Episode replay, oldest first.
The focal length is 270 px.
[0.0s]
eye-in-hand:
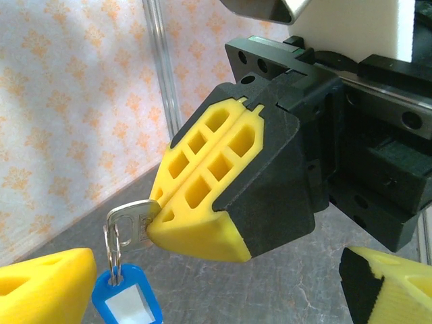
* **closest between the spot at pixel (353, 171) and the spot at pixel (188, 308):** spot at pixel (353, 171)
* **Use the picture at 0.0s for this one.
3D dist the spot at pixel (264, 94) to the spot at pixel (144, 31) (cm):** 80
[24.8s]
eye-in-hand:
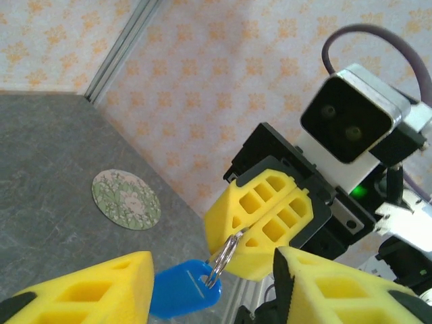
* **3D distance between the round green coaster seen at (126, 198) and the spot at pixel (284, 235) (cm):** 55
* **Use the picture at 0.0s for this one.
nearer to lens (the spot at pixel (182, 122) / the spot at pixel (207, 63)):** spot at pixel (207, 63)
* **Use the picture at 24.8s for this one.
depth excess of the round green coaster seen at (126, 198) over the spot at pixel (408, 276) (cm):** 22
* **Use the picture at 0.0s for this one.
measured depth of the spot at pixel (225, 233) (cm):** 9
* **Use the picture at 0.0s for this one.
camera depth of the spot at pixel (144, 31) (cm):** 78
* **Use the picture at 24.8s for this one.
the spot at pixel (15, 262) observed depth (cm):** 38
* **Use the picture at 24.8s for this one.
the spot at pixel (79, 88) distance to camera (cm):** 82
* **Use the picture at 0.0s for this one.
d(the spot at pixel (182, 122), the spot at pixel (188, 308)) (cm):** 63
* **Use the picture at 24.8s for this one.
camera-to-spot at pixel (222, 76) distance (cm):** 75
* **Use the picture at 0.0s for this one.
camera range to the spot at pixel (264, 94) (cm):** 9
